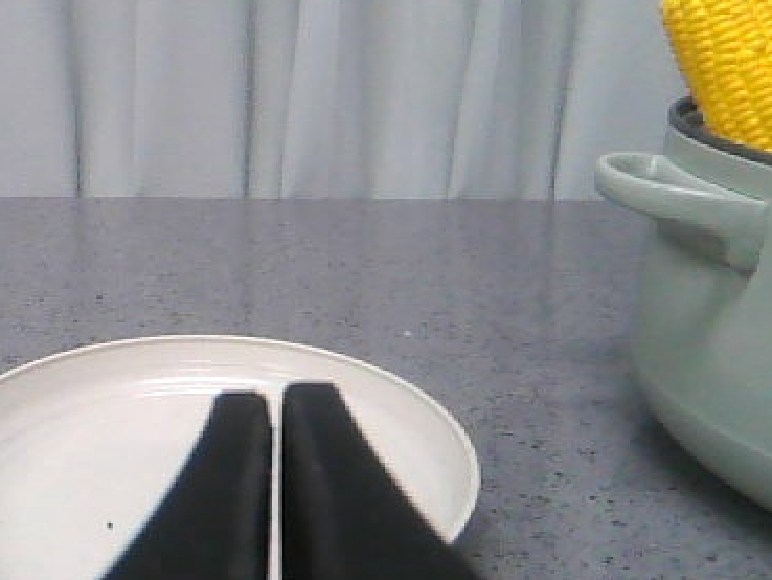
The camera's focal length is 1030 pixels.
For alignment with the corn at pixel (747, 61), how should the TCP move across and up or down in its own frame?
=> 17.9 centimeters to the right, then 2.6 centimeters down
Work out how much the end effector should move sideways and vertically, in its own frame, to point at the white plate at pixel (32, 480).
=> 8.4 centimeters to the left, then 16.3 centimeters down
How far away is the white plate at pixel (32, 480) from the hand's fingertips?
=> about 27.9 centimeters
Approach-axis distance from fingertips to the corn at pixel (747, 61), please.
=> about 27.1 centimeters
